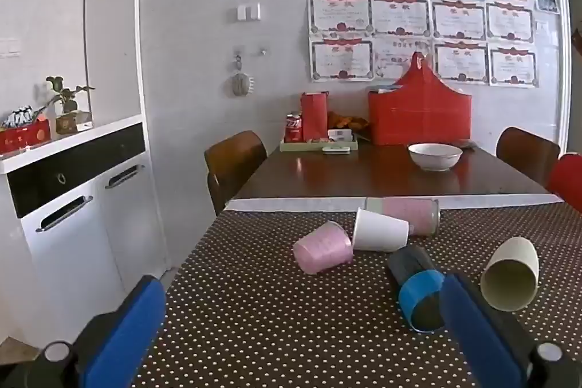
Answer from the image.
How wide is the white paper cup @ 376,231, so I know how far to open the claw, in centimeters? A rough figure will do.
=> The white paper cup @ 376,231: about 6 cm.
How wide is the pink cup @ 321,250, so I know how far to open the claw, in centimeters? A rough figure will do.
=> The pink cup @ 321,250: about 9 cm.
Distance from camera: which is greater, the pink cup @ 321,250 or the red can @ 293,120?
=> The red can lies farther out.
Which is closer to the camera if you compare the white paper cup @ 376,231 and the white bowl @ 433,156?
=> Looks like the white paper cup.
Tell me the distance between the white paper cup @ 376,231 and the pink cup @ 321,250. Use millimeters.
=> ~102 mm
